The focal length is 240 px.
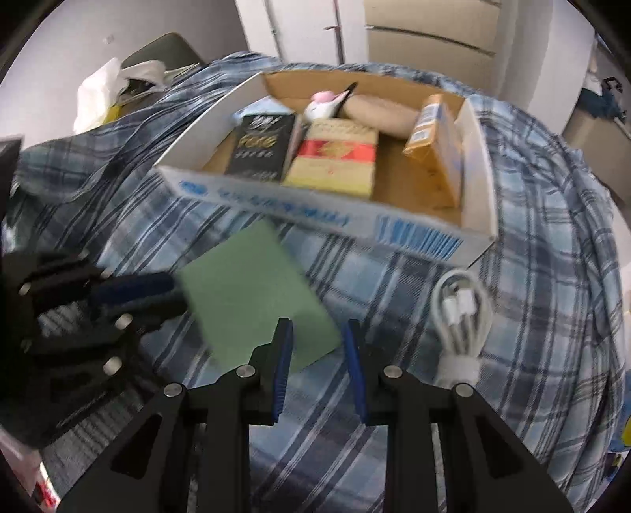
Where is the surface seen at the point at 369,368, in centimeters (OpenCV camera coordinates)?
(2.1, 3.9, 8.4)

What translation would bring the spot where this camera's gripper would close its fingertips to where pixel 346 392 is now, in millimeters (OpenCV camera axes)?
(16, 31, -15)

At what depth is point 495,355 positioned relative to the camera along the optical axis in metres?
0.108

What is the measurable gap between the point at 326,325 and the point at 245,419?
2.91 inches

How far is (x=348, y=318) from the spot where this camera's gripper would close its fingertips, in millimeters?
19

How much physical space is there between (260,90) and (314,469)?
0.353m

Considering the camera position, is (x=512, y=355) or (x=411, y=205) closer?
(x=512, y=355)

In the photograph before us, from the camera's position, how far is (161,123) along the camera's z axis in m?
0.238

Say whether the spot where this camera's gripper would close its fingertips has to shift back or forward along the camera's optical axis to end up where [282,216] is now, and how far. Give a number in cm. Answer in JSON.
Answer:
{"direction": "forward", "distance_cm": 2.8}

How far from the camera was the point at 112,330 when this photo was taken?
84 millimetres

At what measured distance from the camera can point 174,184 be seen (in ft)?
0.547

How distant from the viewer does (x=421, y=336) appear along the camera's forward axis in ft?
0.400

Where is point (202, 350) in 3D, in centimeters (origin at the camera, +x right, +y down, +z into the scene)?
(-7.0, 5.4, 13.3)

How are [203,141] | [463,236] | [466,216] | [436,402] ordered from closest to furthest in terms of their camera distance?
[436,402], [463,236], [466,216], [203,141]

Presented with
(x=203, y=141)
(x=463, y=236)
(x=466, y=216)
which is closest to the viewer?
(x=463, y=236)

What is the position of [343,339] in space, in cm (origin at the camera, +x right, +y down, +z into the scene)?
(1.5, 4.1, 12.6)

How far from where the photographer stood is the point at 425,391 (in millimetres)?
69

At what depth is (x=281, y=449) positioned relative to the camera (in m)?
0.103

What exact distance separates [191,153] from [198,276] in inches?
4.75

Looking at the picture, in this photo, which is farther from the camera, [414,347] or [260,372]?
[414,347]

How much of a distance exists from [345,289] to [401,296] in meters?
0.033

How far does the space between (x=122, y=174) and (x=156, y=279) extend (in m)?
0.195

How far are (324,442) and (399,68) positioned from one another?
38.4cm

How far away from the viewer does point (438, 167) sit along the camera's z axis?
0.410 ft

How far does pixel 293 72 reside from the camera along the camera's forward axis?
0.213 m

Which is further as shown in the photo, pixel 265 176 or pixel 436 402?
pixel 265 176

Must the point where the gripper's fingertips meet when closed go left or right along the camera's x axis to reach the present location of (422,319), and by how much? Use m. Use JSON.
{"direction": "right", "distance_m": 0.061}
